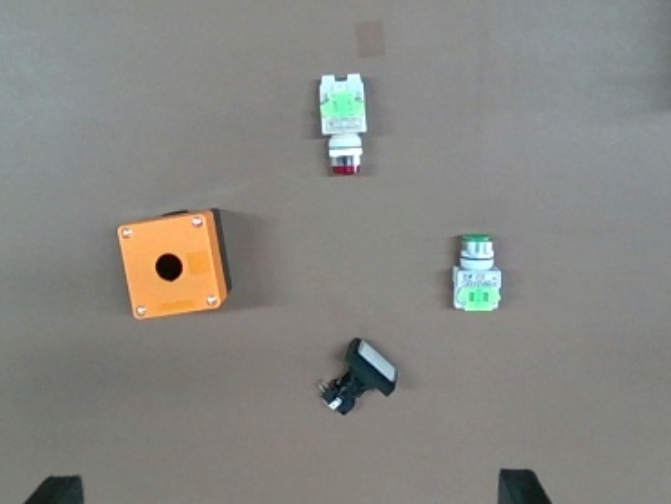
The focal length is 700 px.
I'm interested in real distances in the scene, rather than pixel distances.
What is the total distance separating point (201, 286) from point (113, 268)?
4.22 inches

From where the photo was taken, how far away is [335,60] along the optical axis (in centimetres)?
59.4

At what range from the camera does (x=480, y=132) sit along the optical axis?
0.603 m

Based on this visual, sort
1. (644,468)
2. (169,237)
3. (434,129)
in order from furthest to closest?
1. (644,468)
2. (434,129)
3. (169,237)

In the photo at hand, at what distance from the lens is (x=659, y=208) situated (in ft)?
2.004

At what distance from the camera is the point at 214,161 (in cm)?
60.8

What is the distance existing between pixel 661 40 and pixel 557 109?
0.344 feet

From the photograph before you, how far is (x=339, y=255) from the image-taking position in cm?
62.1

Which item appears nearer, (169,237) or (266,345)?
(169,237)

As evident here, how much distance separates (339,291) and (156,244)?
165 millimetres

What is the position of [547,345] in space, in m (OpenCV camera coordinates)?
(0.190, 0.084, 0.631)

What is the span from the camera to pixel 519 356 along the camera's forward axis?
63.3 centimetres

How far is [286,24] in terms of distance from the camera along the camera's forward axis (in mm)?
589

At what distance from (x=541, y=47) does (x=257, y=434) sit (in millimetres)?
425

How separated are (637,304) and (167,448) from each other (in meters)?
0.445

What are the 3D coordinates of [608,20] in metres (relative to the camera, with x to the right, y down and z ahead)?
(0.233, -0.198, 0.587)

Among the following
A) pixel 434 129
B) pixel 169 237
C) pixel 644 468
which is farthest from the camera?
pixel 644 468

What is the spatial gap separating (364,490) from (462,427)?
0.108 metres

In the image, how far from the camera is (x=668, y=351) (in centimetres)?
63.1

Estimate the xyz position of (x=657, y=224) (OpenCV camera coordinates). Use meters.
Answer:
(0.284, -0.024, 0.613)

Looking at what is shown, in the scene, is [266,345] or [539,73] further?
[266,345]

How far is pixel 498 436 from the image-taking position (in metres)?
0.645
